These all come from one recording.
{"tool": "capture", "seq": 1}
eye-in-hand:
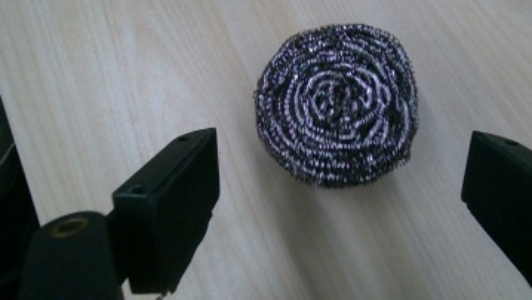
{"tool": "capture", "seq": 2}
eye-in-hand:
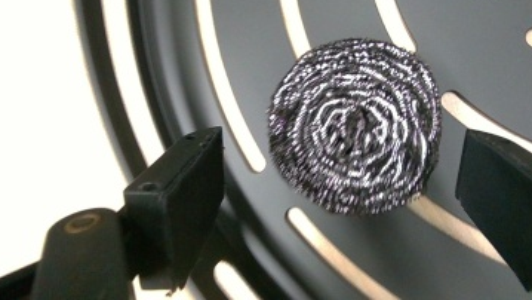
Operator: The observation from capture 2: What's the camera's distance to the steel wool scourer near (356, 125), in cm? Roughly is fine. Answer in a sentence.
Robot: The depth is 10 cm.
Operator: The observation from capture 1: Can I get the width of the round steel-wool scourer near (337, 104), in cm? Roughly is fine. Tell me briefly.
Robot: Something like 5 cm.
